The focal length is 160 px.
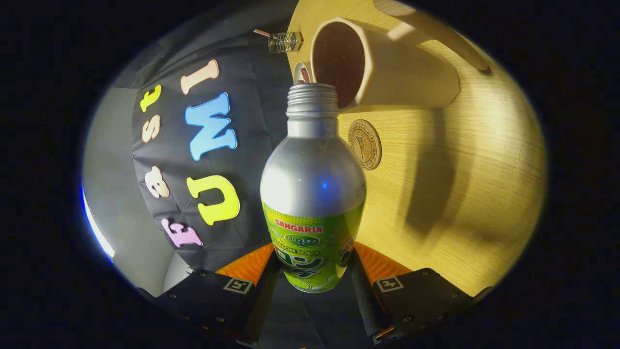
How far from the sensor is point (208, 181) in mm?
667

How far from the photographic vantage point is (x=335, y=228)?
8.3cm

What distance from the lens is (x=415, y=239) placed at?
0.213 m

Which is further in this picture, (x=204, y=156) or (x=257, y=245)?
(x=257, y=245)

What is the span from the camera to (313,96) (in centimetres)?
7.0

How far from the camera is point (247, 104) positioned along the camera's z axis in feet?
1.978

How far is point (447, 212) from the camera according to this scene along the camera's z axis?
0.479ft

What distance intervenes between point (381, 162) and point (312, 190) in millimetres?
220

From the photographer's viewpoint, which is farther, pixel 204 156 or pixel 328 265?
pixel 204 156

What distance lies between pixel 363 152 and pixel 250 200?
2.036ft

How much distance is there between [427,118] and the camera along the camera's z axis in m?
0.136

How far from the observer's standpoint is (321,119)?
76 millimetres

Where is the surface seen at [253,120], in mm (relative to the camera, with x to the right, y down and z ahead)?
(-280, -311, 630)

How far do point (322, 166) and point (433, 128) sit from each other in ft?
0.518

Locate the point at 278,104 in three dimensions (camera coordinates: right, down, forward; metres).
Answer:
(-0.166, -0.392, 0.628)

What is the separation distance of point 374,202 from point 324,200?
27.2cm

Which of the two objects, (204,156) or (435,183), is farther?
(204,156)

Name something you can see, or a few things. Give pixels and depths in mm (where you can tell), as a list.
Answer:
- cup (382, 68)
- round cork-coloured coaster (364, 144): 280 mm
- bottle (312, 194): 73 mm
